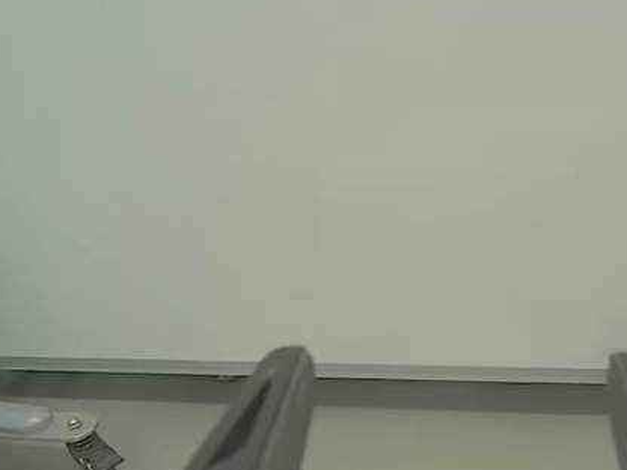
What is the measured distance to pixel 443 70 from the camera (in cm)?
69.2

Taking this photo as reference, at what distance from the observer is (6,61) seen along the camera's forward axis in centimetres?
81.9

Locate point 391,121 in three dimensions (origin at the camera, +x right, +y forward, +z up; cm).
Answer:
(7.7, 72.7, 10.9)

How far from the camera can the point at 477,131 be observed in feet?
2.316

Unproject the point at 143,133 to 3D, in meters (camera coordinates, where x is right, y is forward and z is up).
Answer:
(-0.170, 0.809, 0.102)

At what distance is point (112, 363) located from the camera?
962 mm

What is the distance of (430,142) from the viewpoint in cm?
72.3

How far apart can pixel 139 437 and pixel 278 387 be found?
88.3cm

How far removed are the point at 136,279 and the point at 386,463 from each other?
358 mm

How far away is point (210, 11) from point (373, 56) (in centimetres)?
15.8

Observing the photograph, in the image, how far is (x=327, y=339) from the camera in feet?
2.796

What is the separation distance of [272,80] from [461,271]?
0.271 meters

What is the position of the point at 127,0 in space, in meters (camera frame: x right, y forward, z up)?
(-0.171, 0.755, 0.219)

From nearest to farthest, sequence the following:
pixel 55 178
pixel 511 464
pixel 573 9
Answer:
pixel 573 9 → pixel 511 464 → pixel 55 178

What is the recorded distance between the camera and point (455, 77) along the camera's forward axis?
2.265 ft

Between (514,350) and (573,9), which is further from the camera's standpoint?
(514,350)

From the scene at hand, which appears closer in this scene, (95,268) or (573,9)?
(573,9)

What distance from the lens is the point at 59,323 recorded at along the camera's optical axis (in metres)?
0.955

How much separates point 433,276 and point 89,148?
38.8 centimetres

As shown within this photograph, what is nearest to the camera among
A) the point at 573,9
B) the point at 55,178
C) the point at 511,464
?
the point at 573,9

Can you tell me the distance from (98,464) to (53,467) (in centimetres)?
10.7

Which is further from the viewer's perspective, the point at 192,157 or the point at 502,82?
the point at 192,157

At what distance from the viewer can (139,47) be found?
771 millimetres
